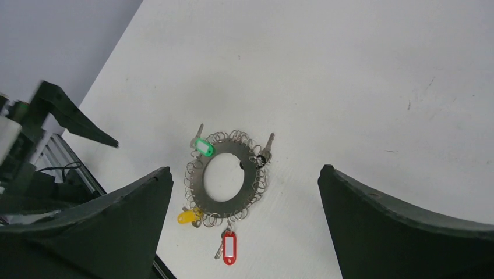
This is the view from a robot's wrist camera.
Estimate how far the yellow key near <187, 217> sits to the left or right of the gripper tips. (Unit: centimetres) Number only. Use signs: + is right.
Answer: -10.5
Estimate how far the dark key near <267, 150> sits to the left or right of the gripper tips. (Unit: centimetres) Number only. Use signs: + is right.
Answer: 3.4
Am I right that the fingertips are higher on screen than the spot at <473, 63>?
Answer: no
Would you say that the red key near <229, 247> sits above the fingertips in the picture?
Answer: no
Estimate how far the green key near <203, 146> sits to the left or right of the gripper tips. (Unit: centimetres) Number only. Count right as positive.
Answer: -8.3
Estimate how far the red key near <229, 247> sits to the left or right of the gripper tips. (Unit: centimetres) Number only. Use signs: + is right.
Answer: -2.7
